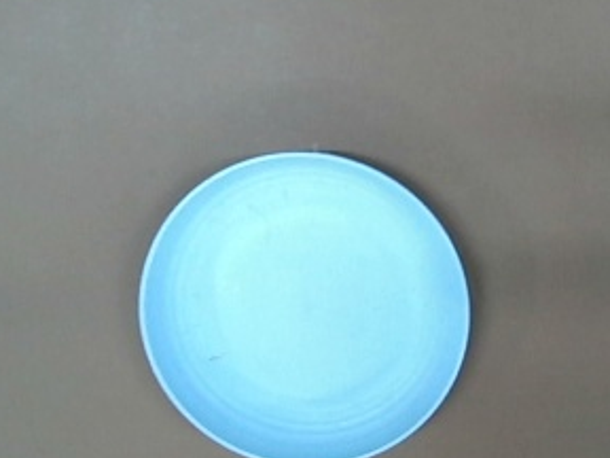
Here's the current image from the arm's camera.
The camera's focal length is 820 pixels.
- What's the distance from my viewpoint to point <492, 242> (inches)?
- 19.8 inches
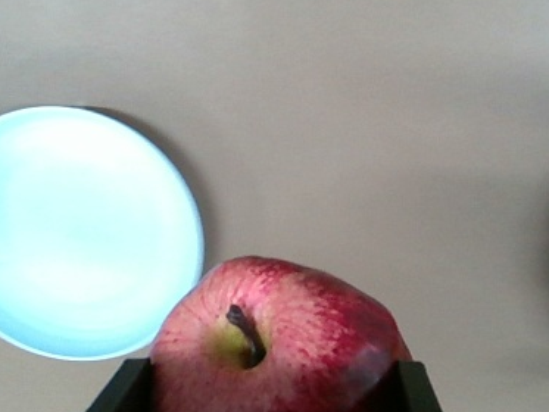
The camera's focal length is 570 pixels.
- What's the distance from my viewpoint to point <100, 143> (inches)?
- 16.7 inches
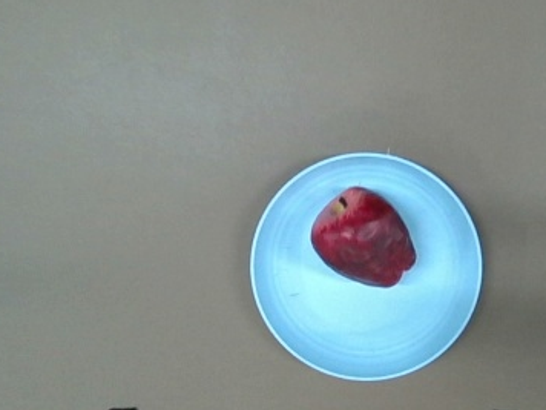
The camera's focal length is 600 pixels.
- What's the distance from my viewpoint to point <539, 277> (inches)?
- 19.9 inches
